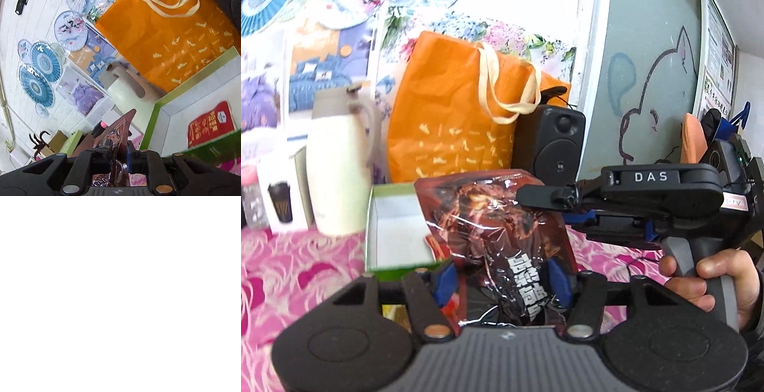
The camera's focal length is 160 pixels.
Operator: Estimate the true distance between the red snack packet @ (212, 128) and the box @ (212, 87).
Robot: 4.8 inches
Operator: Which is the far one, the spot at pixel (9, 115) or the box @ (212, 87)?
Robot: the spot at pixel (9, 115)
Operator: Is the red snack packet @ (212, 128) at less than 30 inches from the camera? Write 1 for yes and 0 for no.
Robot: 1
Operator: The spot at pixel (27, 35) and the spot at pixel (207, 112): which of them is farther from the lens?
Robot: the spot at pixel (27, 35)
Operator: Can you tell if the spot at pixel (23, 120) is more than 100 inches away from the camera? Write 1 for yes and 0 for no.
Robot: 0
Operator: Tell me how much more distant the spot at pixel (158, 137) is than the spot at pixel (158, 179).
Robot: 12.9 inches
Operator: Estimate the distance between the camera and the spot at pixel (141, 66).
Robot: 16.0 inches
